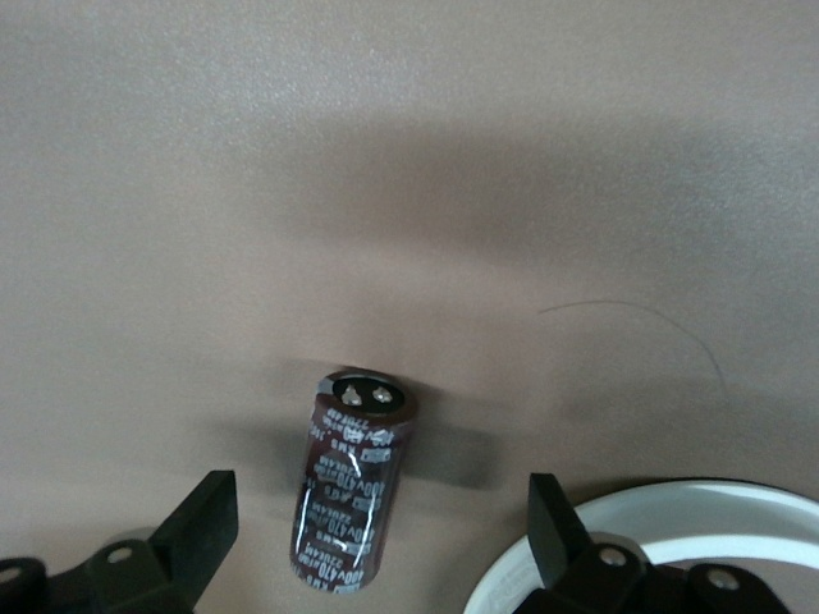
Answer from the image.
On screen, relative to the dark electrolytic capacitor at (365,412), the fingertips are lower.
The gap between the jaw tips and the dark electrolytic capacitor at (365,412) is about 4.8 centimeters.
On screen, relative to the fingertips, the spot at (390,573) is lower.
